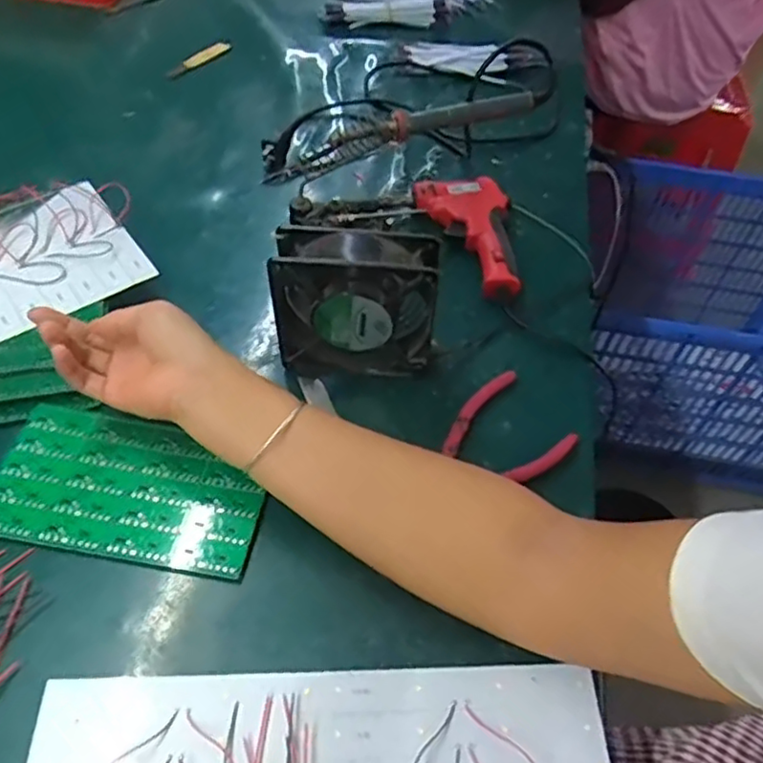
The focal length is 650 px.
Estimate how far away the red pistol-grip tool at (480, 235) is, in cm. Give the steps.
Edge pixels: (422, 180), (513, 297)
Actual size across the line of sight ≈ 14.4 cm
Size in the image = √((513 - 422)² + (297 - 180)²) = 148 px
Depth = focal length × actual size / size in the image = 650 × 14.4 / 148 = 63.2 cm
